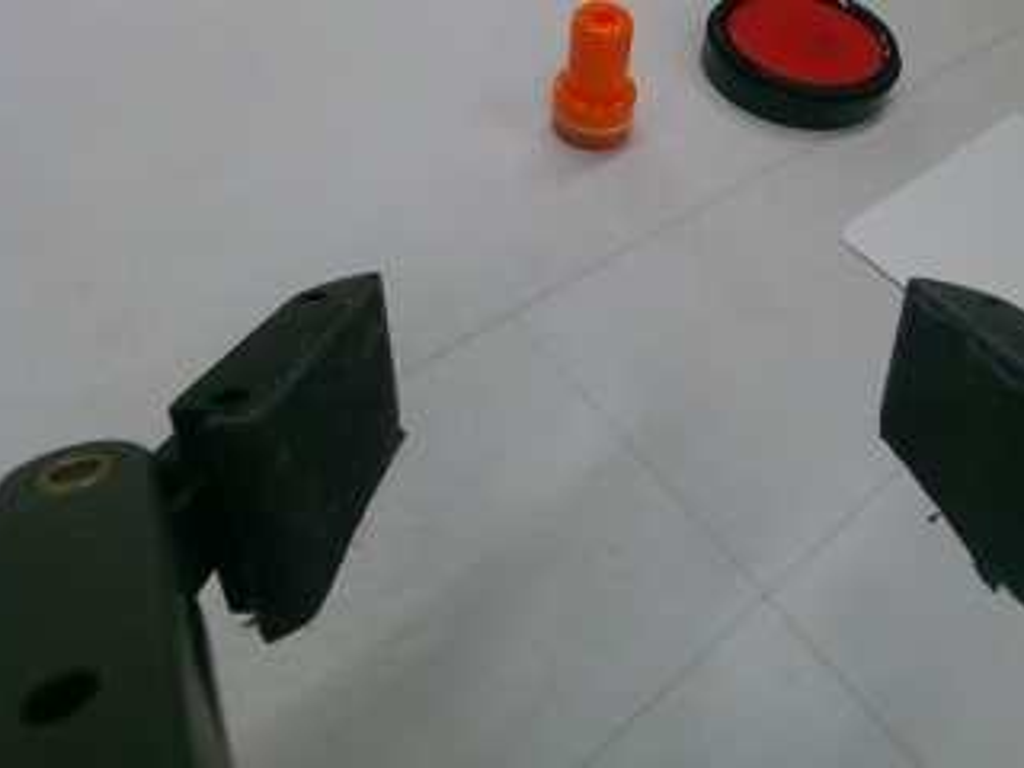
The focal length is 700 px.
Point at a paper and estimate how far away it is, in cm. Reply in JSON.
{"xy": [1016, 222], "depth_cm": 21.8}
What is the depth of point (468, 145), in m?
0.211
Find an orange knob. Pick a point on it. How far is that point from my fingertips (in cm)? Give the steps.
Where the fingertips would meet: at (626, 354), depth ~ 10.8 cm
Orange knob: at (593, 88), depth ~ 20.3 cm
Forward = object depth - fingertip depth = 20.3 - 10.8 = 9.5 cm
Right of the fingertips ~ -0.5 cm
Down from the fingertips ~ -8.2 cm
Straight-line distance = sqrt(forward**2 + right**2 + down**2) = sqrt(9.5**2 + (-0.5)**2 + (-8.2)**2) = 12.6 cm
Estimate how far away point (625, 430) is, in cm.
16.4
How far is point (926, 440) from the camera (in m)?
0.097
